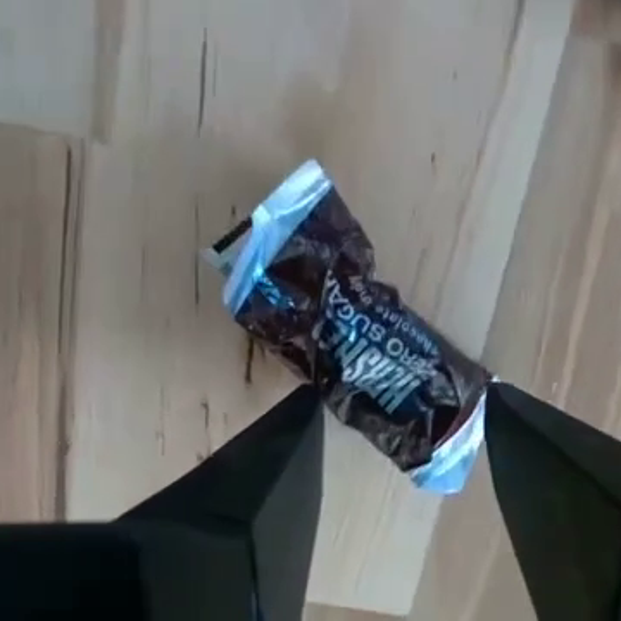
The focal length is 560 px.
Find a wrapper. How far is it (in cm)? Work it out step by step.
Location: (326, 318)
Edges: (252, 212), (466, 474)
Apparent span = sqrt((466 - 252)^2 + (474 - 212)^2) = 338 px
Real span ≈ 6.7 cm
Depth = focal length * real span / apparent span = 560 * 6.7 / 338 = 11.1 cm
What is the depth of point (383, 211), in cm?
12.2
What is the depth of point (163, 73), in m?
0.114
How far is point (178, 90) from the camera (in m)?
0.115
